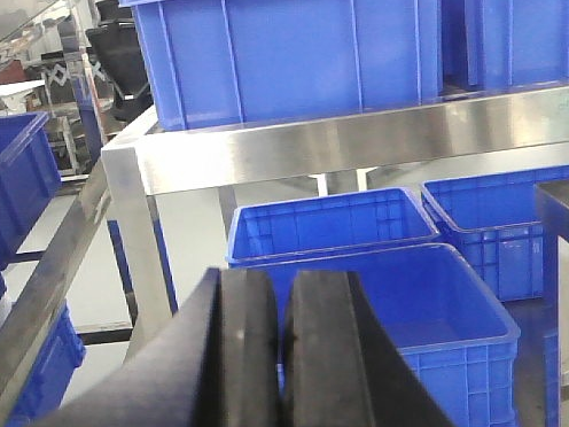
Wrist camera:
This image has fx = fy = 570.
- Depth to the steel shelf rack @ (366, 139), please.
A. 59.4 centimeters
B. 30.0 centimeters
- A
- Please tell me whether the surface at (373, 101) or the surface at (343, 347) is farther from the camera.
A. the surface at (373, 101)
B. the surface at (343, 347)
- A
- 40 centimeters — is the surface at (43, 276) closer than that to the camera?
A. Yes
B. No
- B
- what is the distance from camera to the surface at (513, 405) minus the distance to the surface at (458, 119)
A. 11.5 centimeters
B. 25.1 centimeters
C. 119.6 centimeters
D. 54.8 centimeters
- B
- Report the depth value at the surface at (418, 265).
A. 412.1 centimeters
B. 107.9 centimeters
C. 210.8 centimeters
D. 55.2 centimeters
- B
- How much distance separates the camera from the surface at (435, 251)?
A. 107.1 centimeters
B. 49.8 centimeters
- A
